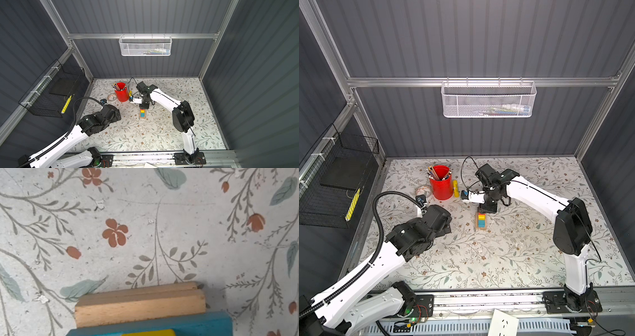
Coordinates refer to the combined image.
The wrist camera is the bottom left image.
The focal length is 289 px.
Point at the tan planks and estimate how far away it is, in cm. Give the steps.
Position in the image: (139, 304)
Edges: (74, 312), (205, 296)
Apparent span = sqrt((205 - 74)**2 + (312 - 296)**2) = 132 px
Physical span ~ 7.5 cm
Depth = focal length * physical span / apparent span = 289 * 7.5 / 132 = 16.4 cm
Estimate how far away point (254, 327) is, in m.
0.203
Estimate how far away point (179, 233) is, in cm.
19.0
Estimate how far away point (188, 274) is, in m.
0.194
